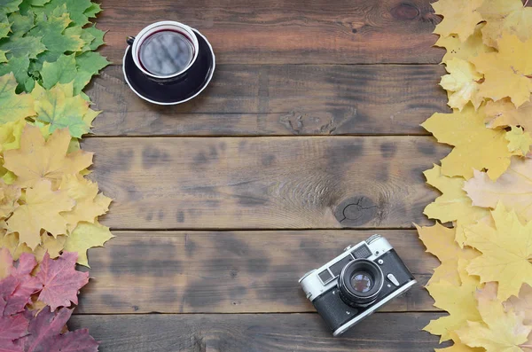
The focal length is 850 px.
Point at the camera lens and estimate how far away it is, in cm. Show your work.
Pixel: (360, 282)
Edges: (348, 304), (372, 262)
Apparent size = √((372 − 348)² + (304 − 262)²) = 48 px
Real size ≈ 6.5 cm
Depth = focal length × real size / apparent size = 850 × 6.5 / 48 = 115.1 cm
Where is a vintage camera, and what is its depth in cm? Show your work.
Pixel: (356, 283)
Edges: (314, 306), (400, 258)
Apparent size = √((400 − 314)² + (306 − 258)²) = 98 px
Real size ≈ 13.3 cm
Depth = focal length × real size / apparent size = 850 × 13.3 / 98 = 115.4 cm
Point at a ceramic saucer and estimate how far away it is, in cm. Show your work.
Pixel: (177, 86)
Edges: (130, 88), (215, 66)
Apparent size = √((215 − 130)² + (88 − 66)²) = 88 px
Real size ≈ 12.6 cm
Depth = focal length × real size / apparent size = 850 × 12.6 / 88 = 121.7 cm
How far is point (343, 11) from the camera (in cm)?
128.9
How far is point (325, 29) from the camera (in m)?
1.282
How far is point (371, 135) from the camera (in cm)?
124.9
